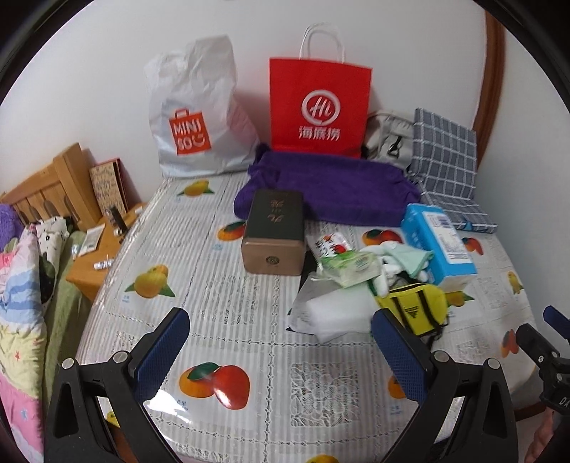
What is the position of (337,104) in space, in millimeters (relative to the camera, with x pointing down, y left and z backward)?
(-318, -124, -401)

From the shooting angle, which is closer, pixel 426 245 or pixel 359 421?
pixel 359 421

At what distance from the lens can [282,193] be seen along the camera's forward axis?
1.092ft

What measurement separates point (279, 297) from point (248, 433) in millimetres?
179

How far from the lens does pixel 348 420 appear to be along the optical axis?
177 mm

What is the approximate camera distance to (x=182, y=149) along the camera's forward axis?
1.324 ft

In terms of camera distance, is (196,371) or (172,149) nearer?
(196,371)

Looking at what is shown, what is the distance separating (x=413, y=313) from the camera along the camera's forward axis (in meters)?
0.239

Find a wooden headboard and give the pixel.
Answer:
(46, 185)

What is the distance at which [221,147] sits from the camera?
16.26 inches

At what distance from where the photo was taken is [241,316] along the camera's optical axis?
0.262 metres

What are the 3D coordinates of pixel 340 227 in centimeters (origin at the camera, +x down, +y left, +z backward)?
(-3.6, -10.3, -37.4)

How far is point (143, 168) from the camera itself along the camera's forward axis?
625 millimetres

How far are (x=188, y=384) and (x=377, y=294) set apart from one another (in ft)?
0.830

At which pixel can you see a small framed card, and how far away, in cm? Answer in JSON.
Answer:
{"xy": [108, 185], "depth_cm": 60.2}

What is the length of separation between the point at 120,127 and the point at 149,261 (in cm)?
55.7

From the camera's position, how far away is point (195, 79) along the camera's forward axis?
293mm

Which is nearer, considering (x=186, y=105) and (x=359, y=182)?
(x=186, y=105)

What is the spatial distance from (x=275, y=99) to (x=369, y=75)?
22.2 centimetres
